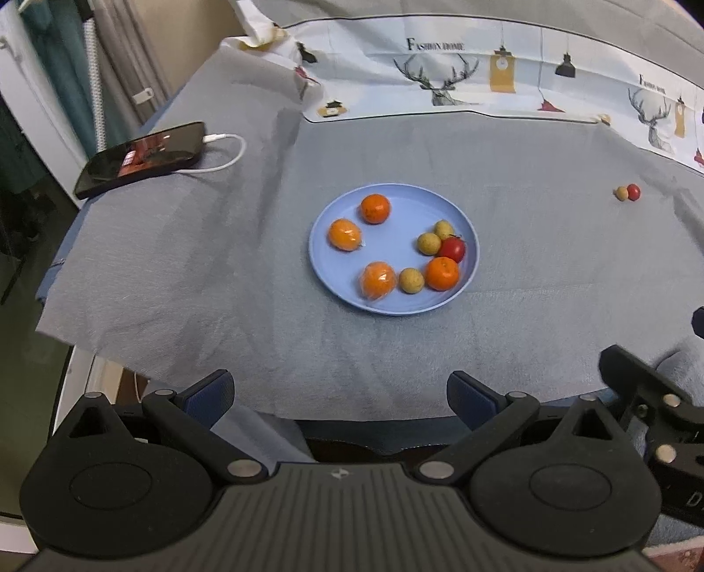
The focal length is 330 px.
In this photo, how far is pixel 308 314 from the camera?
35.2 centimetres

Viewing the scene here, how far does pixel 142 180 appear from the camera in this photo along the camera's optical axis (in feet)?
0.882

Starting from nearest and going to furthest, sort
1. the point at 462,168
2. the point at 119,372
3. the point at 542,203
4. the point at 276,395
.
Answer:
the point at 276,395, the point at 542,203, the point at 462,168, the point at 119,372

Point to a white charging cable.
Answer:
[213,138]

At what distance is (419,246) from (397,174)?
0.158 metres

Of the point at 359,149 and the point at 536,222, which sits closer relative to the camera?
the point at 536,222

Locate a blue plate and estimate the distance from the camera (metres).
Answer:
[335,273], 0.369 metres

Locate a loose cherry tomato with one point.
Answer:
[634,192]

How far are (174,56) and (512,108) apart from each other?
37.26 inches

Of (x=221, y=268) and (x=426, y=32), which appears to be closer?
(x=221, y=268)

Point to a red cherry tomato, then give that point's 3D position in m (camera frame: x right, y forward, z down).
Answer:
(452, 249), at (0.122, 0.352, -0.050)

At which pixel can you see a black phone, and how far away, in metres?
(141,159), 0.276 metres

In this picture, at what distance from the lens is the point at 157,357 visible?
0.723 ft

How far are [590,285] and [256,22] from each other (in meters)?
0.641

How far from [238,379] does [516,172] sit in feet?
1.614

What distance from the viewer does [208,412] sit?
0.110m

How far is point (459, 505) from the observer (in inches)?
1.90

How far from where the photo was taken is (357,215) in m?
0.414

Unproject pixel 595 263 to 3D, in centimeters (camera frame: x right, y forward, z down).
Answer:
(34.3, 34.9, -4.1)

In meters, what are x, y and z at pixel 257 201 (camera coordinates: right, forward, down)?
(-0.104, 0.372, -0.110)

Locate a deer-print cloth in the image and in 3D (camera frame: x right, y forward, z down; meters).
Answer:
[462,75], at (0.259, 0.563, -0.475)

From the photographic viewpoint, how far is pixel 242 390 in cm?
27.6

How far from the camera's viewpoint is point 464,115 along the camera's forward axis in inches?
21.14
